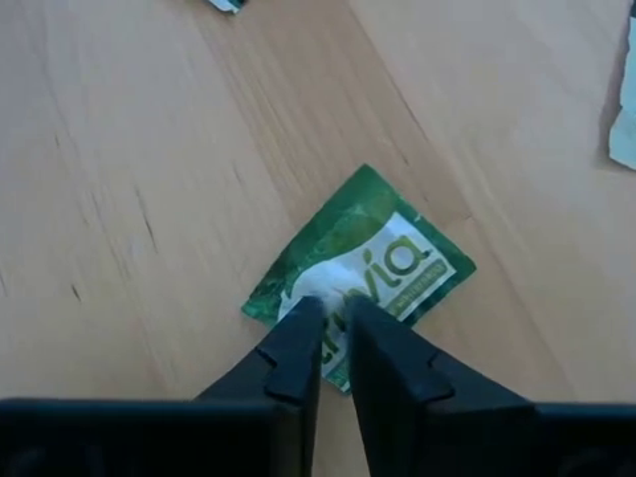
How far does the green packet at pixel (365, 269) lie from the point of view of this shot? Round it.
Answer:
~5 inches
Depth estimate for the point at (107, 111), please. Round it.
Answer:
~5 inches
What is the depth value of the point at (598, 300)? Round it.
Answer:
~5 inches
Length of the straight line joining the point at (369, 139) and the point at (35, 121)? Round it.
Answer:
~4 inches
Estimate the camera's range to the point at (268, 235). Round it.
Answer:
~5 inches
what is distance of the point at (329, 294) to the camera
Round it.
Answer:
~4 inches
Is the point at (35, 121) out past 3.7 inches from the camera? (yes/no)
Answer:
yes
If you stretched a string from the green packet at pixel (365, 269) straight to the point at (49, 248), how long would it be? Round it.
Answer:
~3 inches
